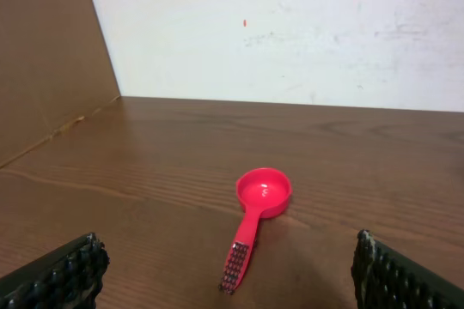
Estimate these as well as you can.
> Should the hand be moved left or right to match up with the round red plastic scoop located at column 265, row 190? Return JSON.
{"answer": "right"}
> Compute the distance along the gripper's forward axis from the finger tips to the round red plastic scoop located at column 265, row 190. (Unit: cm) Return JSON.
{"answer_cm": 22.7}
